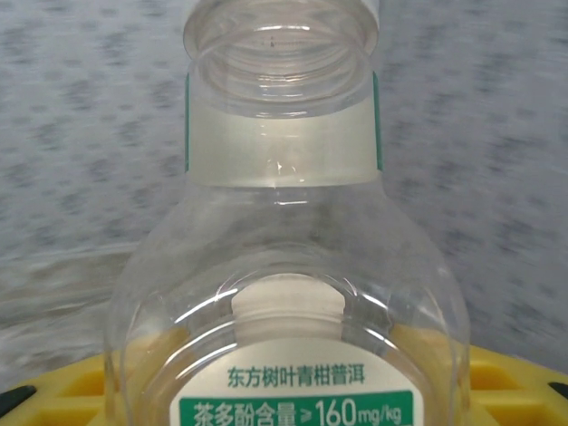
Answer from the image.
Q: distance from camera to pixel x=210, y=229?
A. 29.4 centimeters
B. 20.2 centimeters
A: B
Q: How do pixel x=47, y=205 and pixel x=405, y=53 compare, which is closer to the camera?
A. pixel x=405, y=53
B. pixel x=47, y=205
A: A
Q: Depth reading at pixel x=416, y=136?
A. 35.0 centimeters
B. 71.0 centimeters
C. 24.6 centimeters
D. 49.9 centimeters
A: D
Q: I'm trying to figure out how much farther back pixel x=158, y=52 is than pixel x=472, y=195. Any idea?
A. 9.3 centimeters
B. 5.8 centimeters
C. 15.1 centimeters
A: A
Q: Depth estimate for pixel x=498, y=340, please.
A. 9.7 centimeters
B. 4.8 centimeters
C. 39.7 centimeters
D. 19.6 centimeters
A: C
